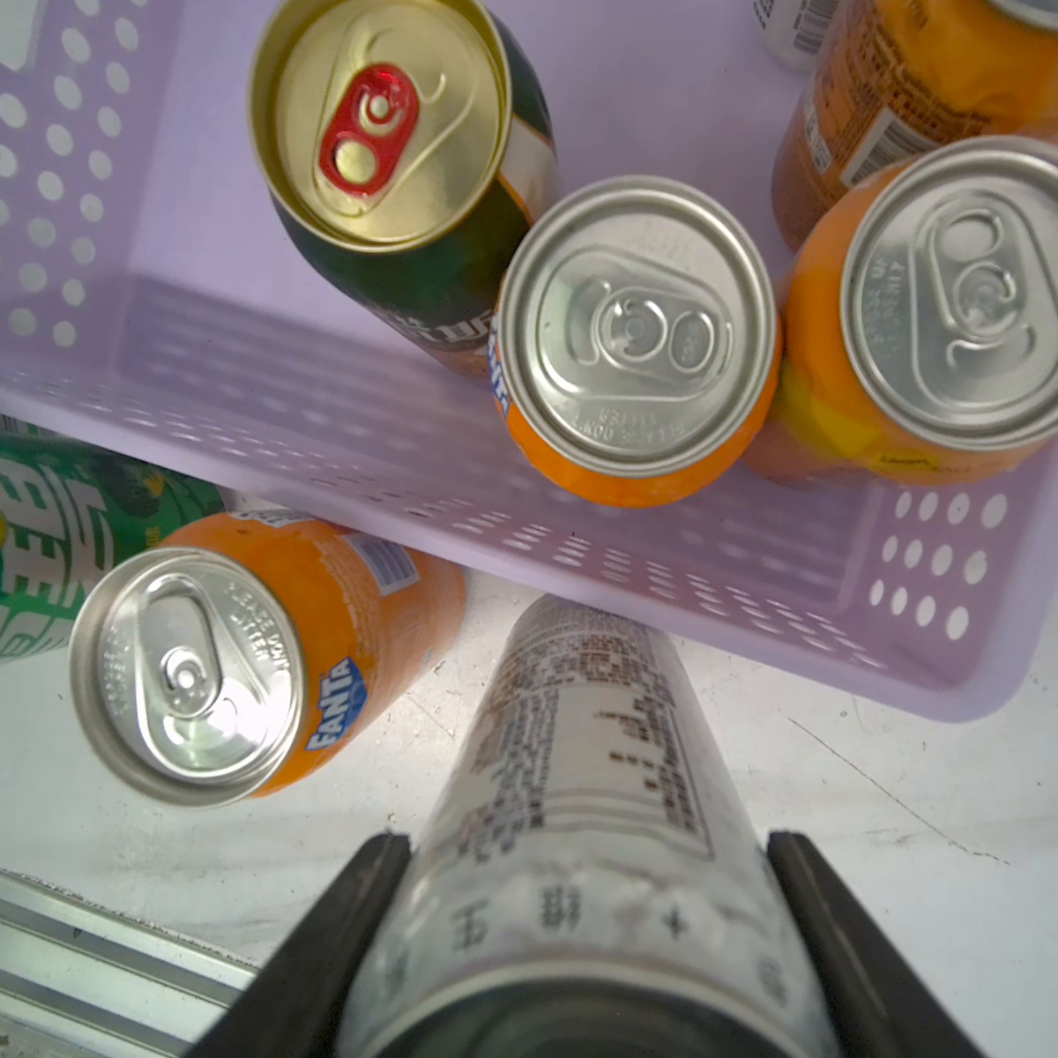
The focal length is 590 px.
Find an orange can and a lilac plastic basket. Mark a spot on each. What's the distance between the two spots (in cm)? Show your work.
Orange can: pixel (249, 641), depth ~ 12.9 cm
Lilac plastic basket: pixel (125, 310), depth ~ 24.0 cm
Difference in the image plane ~ 15.5 cm
Depth difference = 24.0 - 12.9 = 11.1 cm
Straight-line distance = sqrt(difference in the image plane**2 + depth difference**2) = sqrt(15.5**2 + 11.1**2) = 19.1 cm
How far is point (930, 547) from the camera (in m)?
0.184
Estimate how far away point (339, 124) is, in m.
0.122
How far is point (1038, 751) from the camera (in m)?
0.227
